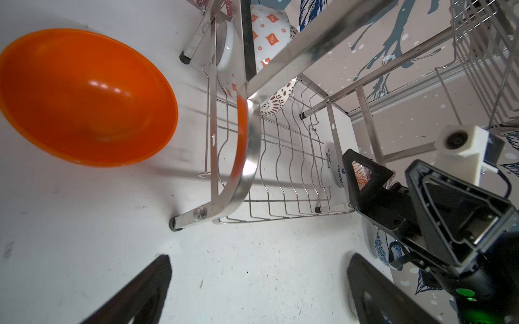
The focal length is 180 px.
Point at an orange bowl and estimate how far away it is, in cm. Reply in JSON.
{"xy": [87, 99], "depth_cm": 17.1}
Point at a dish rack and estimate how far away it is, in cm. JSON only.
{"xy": [298, 193], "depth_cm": 38.2}
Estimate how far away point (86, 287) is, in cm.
15.1
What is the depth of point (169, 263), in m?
0.096
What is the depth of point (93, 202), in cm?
16.9
